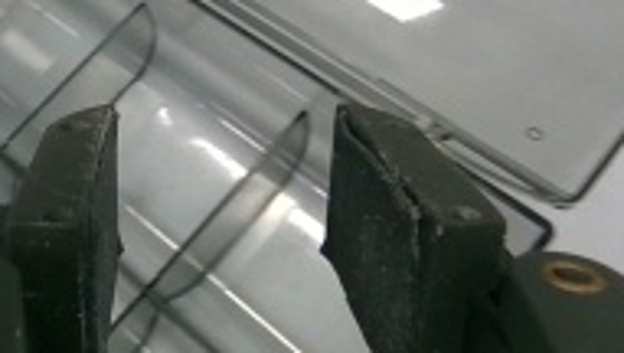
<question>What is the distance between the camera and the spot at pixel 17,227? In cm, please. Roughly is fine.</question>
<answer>7</answer>
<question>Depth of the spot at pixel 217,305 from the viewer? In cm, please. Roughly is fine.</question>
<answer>19</answer>
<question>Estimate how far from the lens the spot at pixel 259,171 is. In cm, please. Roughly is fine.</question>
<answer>19</answer>
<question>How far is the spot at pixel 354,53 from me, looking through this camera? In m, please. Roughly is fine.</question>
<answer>0.21</answer>
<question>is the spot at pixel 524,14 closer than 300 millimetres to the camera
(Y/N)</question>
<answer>Y</answer>
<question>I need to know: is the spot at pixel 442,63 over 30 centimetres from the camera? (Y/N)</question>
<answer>N</answer>
